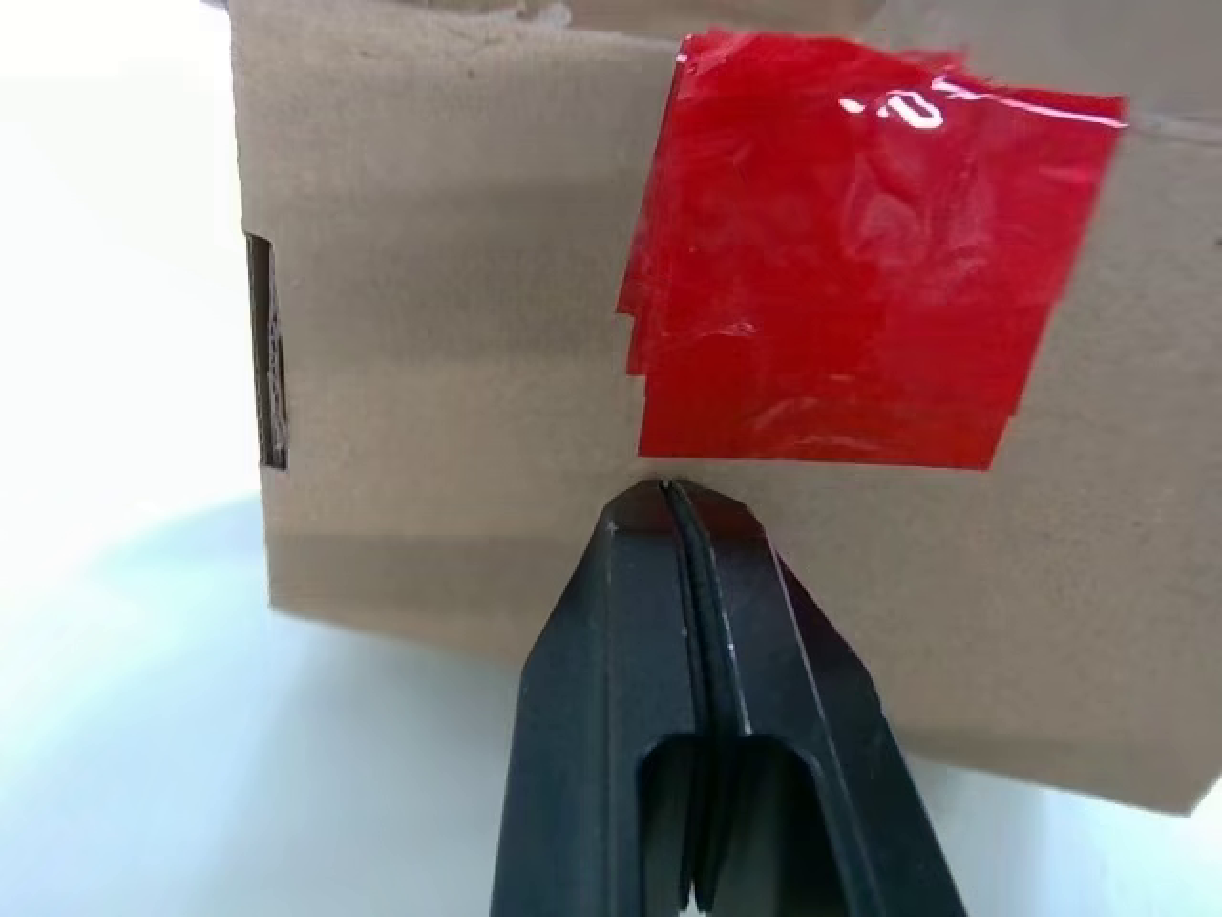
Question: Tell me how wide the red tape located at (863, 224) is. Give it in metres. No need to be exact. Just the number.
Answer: 0.05

